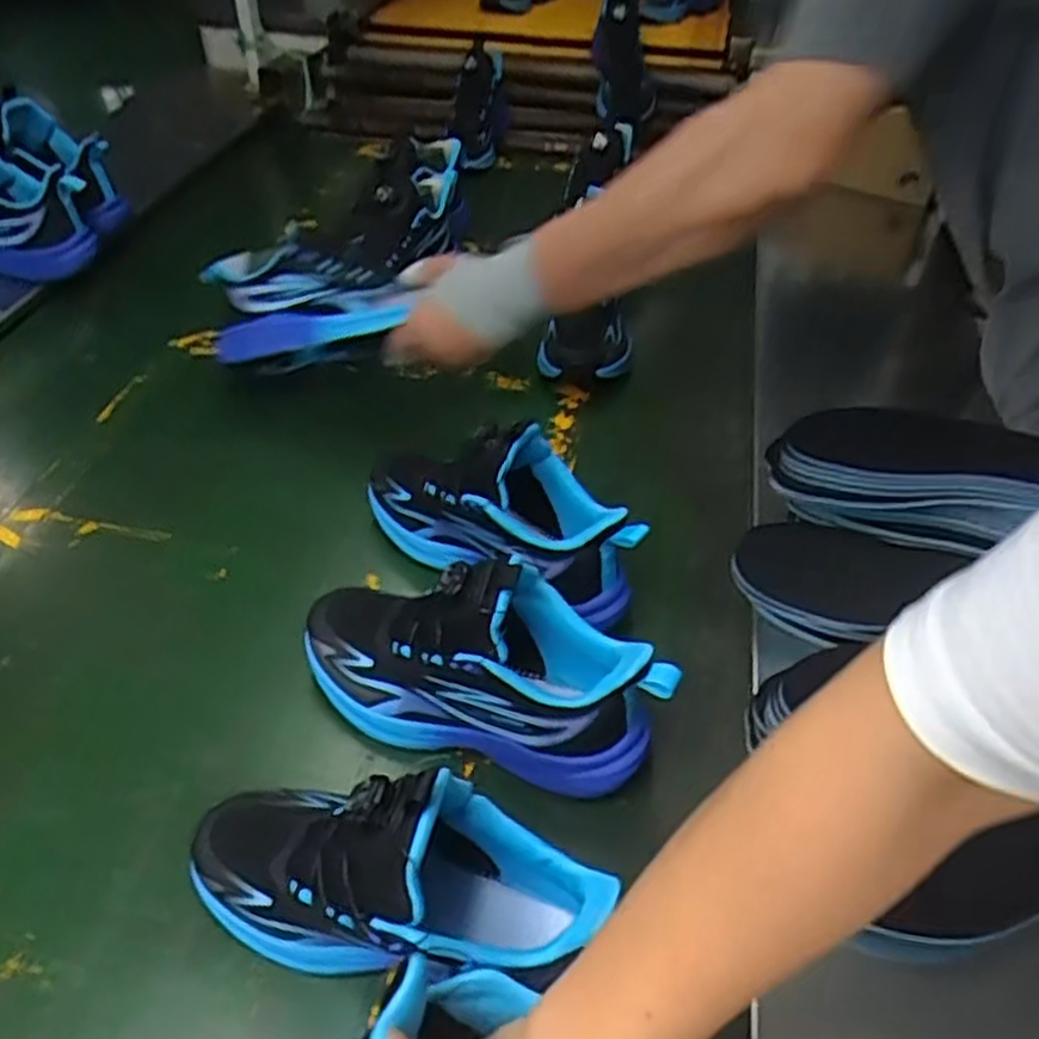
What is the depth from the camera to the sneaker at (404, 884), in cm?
42.8
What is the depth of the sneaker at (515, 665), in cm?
53.6
